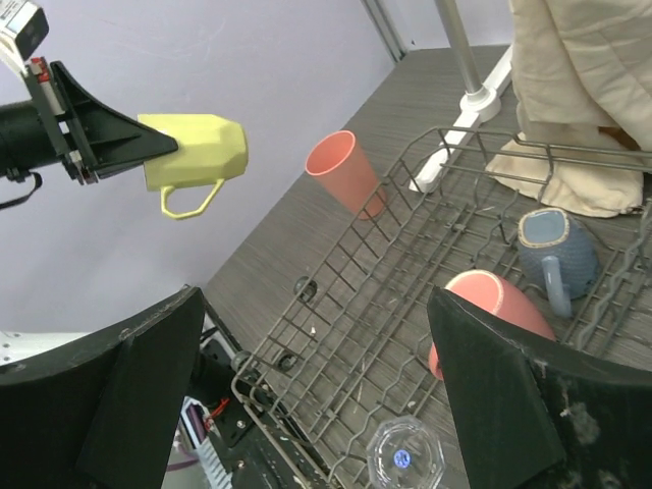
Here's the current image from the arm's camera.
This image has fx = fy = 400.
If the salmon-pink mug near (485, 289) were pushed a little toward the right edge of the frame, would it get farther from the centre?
yes
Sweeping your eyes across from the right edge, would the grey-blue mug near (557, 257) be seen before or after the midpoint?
before
